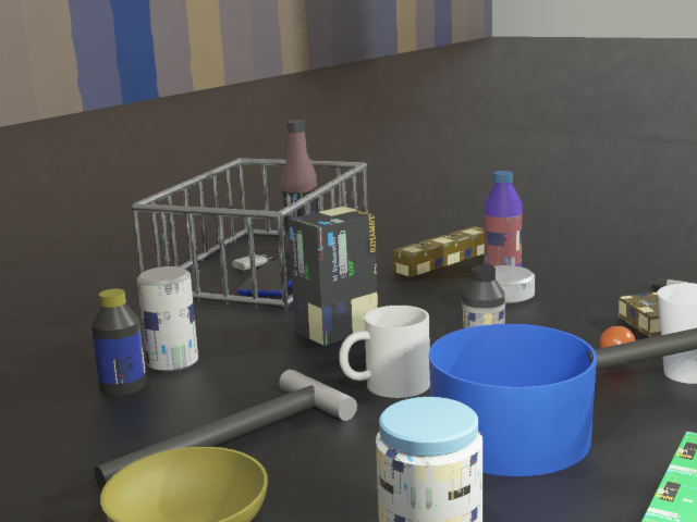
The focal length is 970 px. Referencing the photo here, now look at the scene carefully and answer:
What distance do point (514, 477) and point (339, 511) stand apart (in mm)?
177

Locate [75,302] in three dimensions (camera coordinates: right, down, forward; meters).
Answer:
(-0.421, 0.065, 1.505)

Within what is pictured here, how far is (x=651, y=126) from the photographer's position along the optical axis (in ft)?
9.057

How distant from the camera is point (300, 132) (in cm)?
163.9

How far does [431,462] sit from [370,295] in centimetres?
57.4

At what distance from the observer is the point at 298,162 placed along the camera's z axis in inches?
64.83

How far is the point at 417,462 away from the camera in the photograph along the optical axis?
0.763m

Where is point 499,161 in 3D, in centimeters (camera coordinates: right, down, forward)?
(37.0, -24.4, 239.0)

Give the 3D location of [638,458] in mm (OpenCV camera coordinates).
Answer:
(290, 198, 974)

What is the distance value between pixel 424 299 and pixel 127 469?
64.2 cm

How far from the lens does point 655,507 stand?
2.518 feet

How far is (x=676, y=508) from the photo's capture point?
76.5 centimetres

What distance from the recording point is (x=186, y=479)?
0.938 m

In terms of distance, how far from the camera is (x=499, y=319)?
48.38 inches

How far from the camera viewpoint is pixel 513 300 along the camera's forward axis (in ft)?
4.628

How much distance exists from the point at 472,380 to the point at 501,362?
1.51 inches
